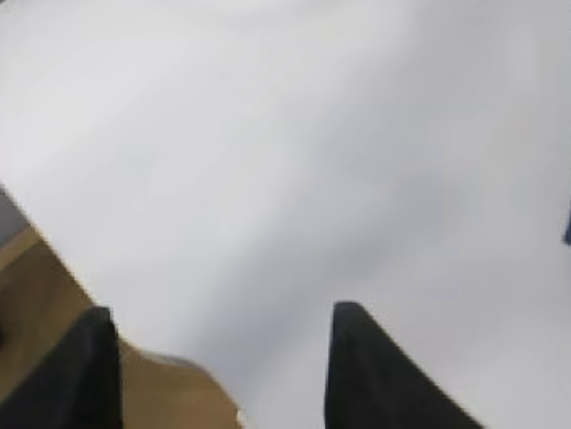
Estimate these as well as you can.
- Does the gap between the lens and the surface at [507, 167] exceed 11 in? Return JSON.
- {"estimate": true}
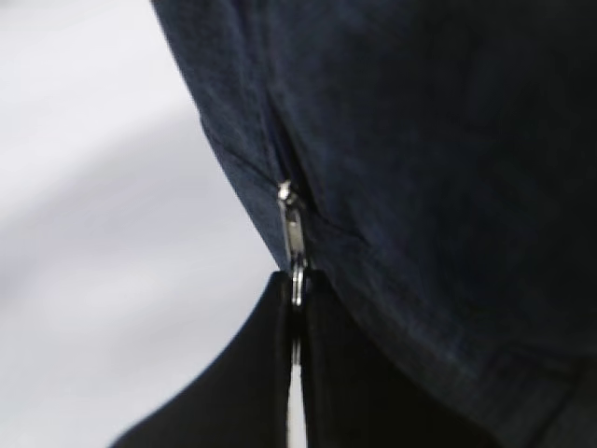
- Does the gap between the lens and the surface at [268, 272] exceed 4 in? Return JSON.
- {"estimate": true}
